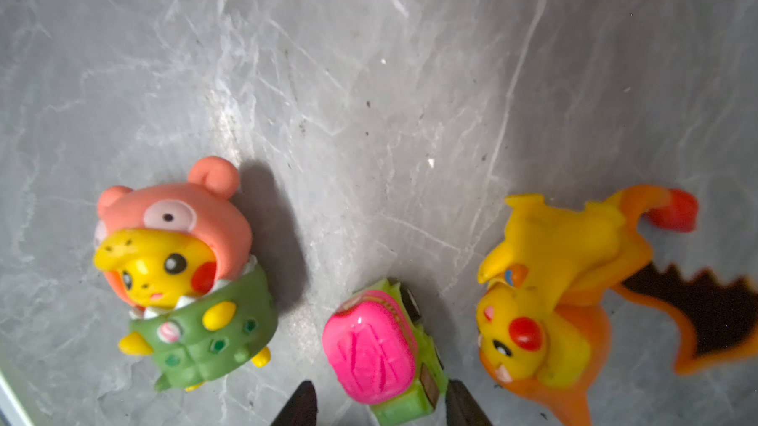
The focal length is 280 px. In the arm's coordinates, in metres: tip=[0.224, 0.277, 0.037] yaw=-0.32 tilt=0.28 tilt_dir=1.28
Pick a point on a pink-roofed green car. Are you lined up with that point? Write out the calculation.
Pink-roofed green car: at (377, 344)
Spot straight below the gripper: (383, 397)
Error right in the picture ≈ -0.002 m
Error up in the picture ≈ 0.024 m
Picture right, in the arm's axes = (cos(yaw), sin(yaw)) = (cos(-0.32), sin(-0.32)) = (0.949, -0.315)
Picture up, in the arm's axes = (-sin(yaw), cos(yaw)) = (0.315, 0.949)
Move = error right × picture right + error up × picture up = -0.002 × (0.949, -0.315) + 0.024 × (0.315, 0.949) = (0.006, 0.023) m
New position = tip + move = (0.224, 0.277) + (0.006, 0.023) = (0.230, 0.300) m
Distance to move = √(0.006² + 0.023²) = 0.024 m
Lined up (within 0.02 m)? 0.024 ≥ 0.02, so no
